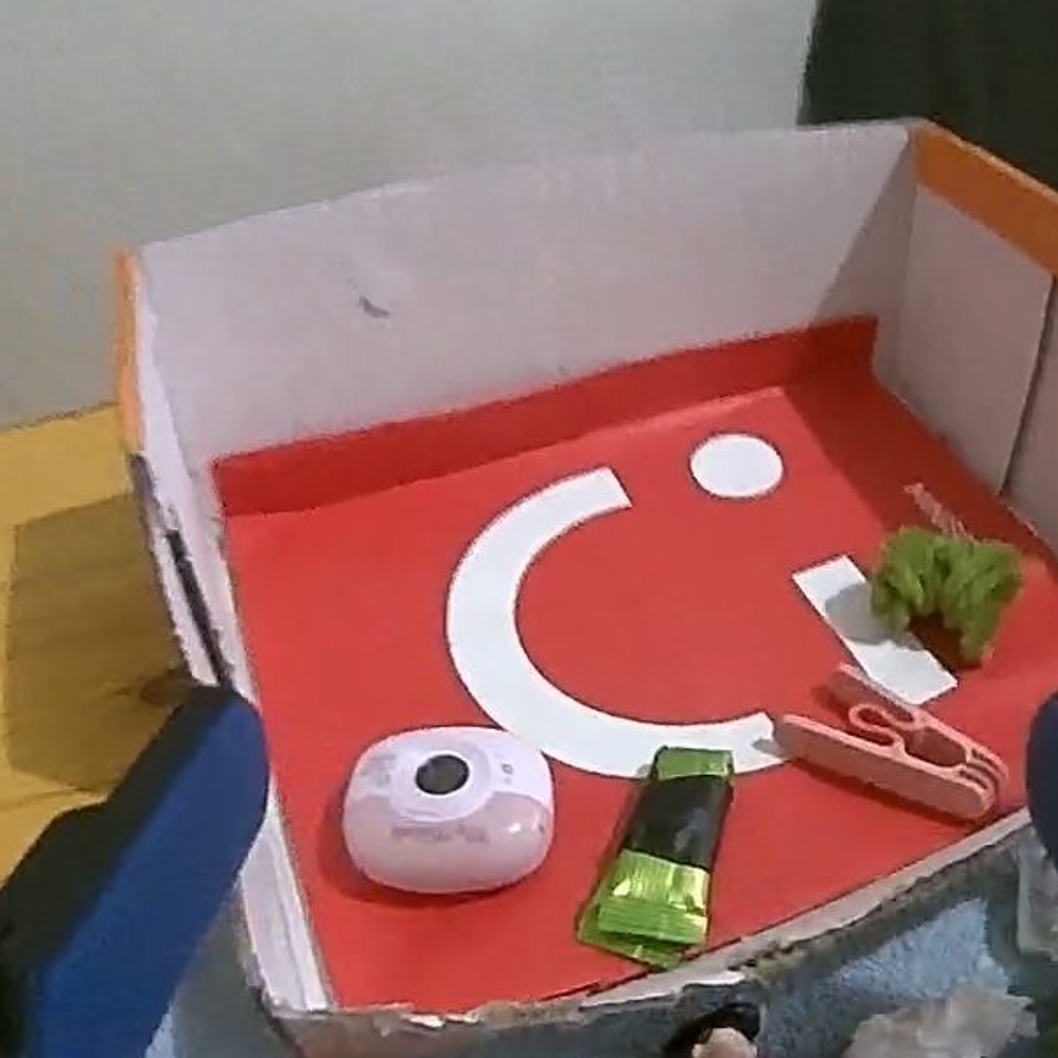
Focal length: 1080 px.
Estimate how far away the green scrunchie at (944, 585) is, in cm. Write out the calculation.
Physical span: about 4.1 cm
Edge pixels: (881, 552), (1005, 613)
Apparent span = sqrt((1005 - 881)^2 + (613 - 552)^2) = 138 px
Distance = focal length * physical span / apparent span = 1080 * 4.1 / 138 = 32.1 cm
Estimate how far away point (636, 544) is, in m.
0.354
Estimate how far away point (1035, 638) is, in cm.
31.2
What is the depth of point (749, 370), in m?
0.409
